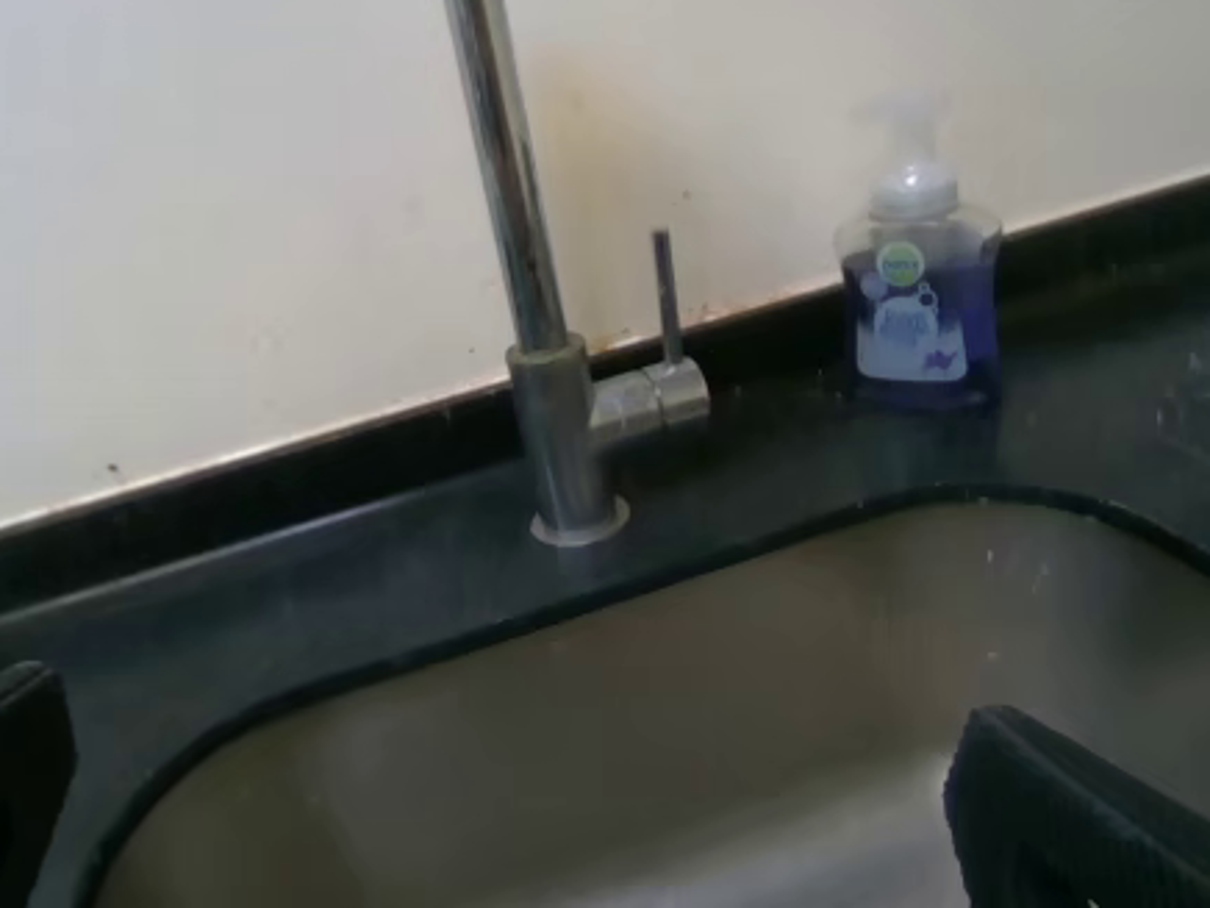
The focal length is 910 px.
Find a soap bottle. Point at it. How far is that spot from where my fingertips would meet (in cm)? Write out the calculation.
Where the fingertips would meet: at (512, 739), depth ≈ 9.7 cm
Soap bottle: at (917, 245), depth ≈ 48.9 cm
Forward = object depth − fingertip depth = 48.9 − 9.7 = 39.2 cm
Right of the fingertips ≈ 22.0 cm
Down from the fingertips ≈ -12.7 cm
Total distance = √(forward² + right² + down²) = √(39.2² + 22.0² + (-12.7)²) = 46.7 cm
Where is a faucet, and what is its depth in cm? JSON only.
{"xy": [584, 417], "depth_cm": 43.0}
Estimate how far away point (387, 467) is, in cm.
50.4
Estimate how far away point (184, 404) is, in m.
0.48
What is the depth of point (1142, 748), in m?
0.39
